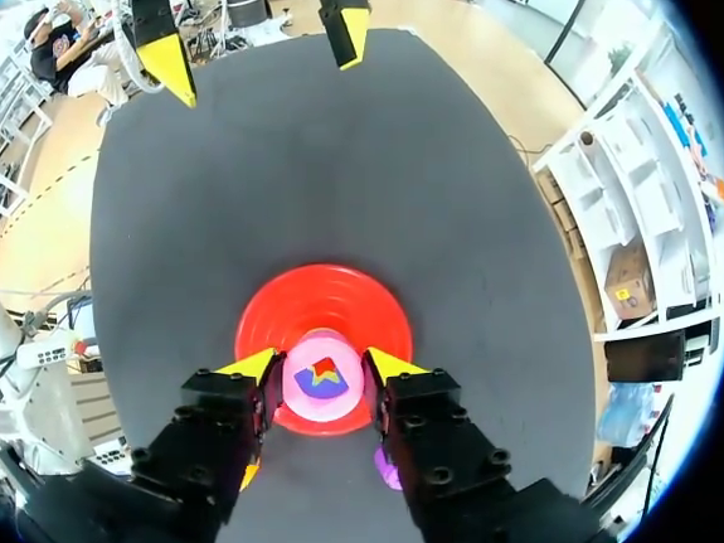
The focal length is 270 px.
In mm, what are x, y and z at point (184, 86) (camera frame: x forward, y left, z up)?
(73, 73, 79)

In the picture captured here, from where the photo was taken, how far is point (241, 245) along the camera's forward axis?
0.869 ft

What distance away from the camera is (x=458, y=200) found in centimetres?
31.3

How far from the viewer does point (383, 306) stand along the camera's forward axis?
25.0cm

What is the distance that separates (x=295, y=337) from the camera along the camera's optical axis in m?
0.232

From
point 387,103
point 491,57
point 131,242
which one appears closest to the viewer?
point 131,242

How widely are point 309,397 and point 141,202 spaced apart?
34.5cm

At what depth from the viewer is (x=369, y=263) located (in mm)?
281

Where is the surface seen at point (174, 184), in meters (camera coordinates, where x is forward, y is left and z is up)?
(0.266, 0.238, 0.110)

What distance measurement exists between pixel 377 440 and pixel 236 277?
230mm

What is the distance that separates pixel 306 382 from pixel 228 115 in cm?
37.3

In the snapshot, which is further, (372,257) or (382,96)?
(382,96)

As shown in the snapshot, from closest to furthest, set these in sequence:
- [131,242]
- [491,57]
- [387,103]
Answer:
[131,242]
[387,103]
[491,57]

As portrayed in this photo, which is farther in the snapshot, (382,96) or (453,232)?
(382,96)

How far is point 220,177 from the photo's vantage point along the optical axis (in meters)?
0.277

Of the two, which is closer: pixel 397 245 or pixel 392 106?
pixel 397 245

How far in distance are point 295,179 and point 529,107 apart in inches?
84.23

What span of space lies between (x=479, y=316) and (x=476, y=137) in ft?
0.861

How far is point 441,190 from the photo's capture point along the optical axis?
31.2 cm

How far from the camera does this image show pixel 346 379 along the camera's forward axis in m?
0.093

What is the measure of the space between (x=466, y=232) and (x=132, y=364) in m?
0.438

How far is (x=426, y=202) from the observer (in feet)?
1.002

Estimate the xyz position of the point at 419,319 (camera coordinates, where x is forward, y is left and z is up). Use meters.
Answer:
(0.276, -0.062, -0.051)
